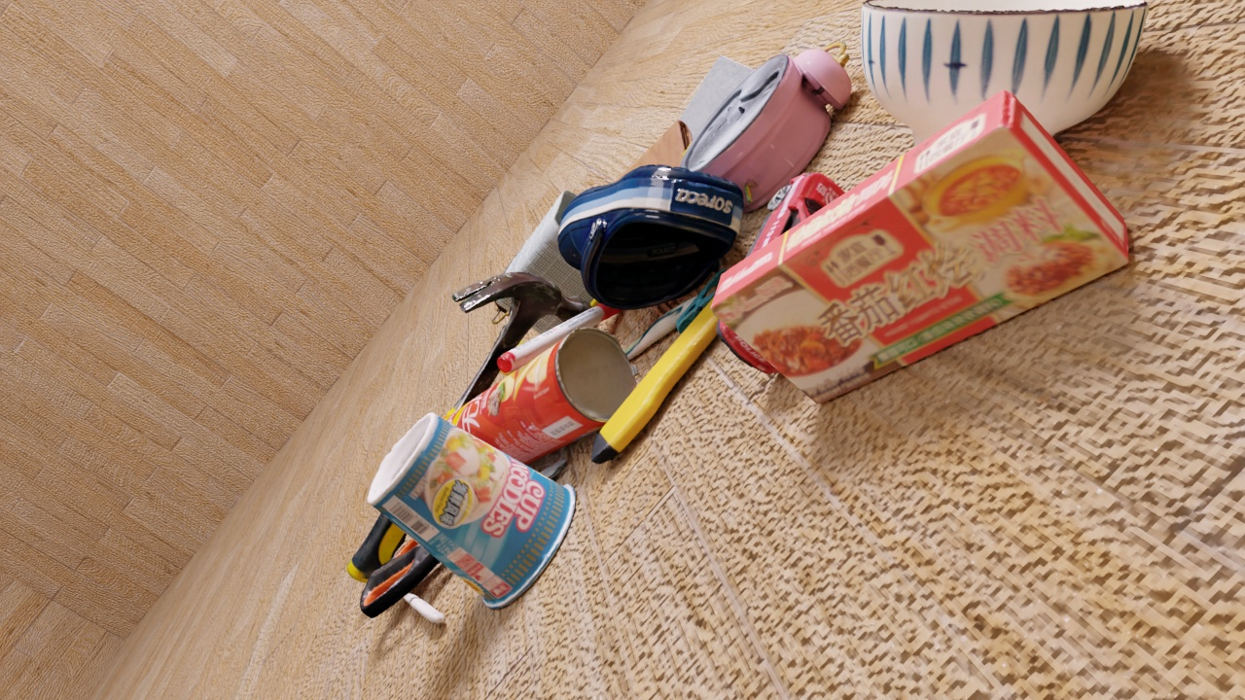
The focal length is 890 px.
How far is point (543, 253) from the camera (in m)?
0.835
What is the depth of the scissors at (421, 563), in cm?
71.0
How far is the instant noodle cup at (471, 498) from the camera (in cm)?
58.9
